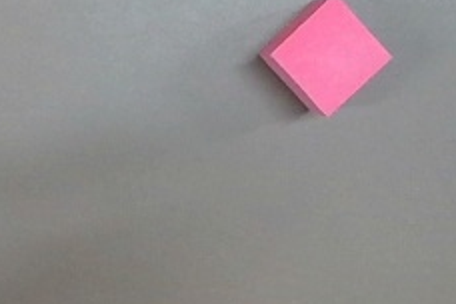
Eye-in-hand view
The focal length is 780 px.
> Hey, quick question: would the pink block at pixel (x=327, y=53) be narrow enough for the gripper if the fingers open to 14 cm? Return a boolean.
True
> State which way the pink block at pixel (x=327, y=53) must move sideways for it to be horizontally centred in the photo.
Left
